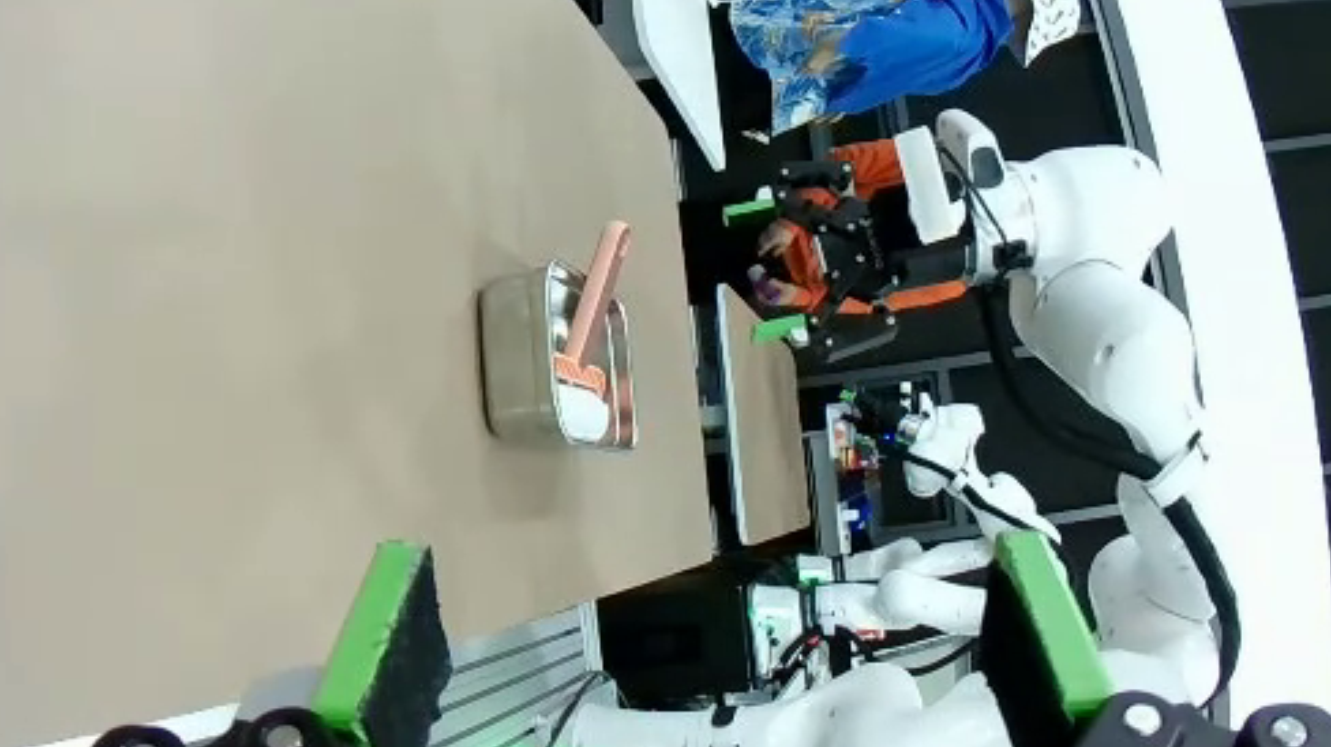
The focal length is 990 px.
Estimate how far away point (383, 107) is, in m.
0.559
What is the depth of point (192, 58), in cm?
38.5
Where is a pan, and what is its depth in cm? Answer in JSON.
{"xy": [516, 350], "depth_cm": 63.6}
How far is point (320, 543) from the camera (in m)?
0.431
